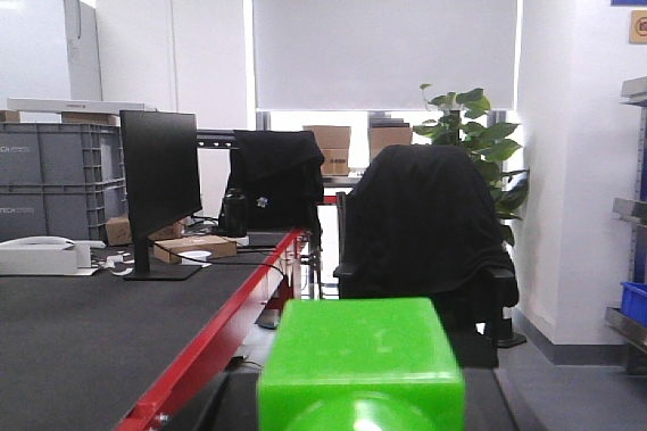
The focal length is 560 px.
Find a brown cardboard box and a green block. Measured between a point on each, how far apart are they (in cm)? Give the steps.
Brown cardboard box: pixel (216, 245), depth ≈ 191.7 cm
Green block: pixel (362, 387), depth ≈ 8.3 cm
Gap in the image plane ≈ 45.1 cm
Depth gap = 191.7 − 8.3 = 183.4 cm
Straight-line distance = √(gap in the image plane² + depth gap²) = √(45.1² + 183.4²) = 188.9 cm
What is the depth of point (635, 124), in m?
2.73
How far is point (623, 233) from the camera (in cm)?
281.8
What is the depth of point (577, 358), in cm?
295.0
